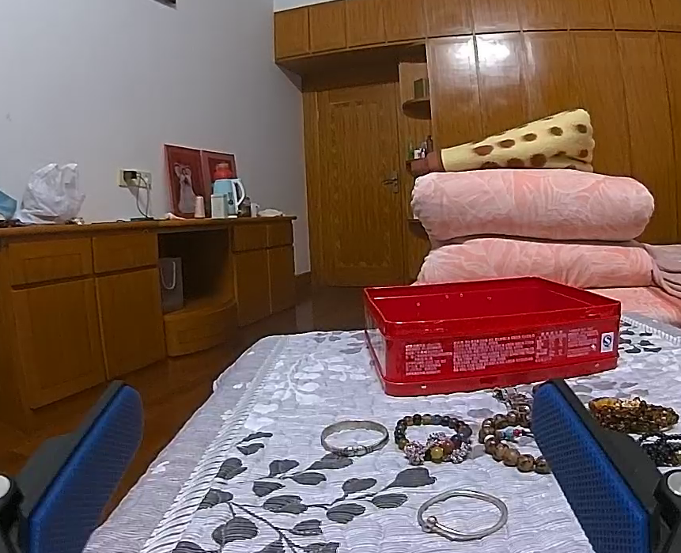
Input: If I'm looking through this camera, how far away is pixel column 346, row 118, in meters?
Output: ~4.27 m.
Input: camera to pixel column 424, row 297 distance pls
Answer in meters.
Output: ~0.65 m.
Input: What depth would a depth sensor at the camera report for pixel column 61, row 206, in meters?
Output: ~1.59 m.
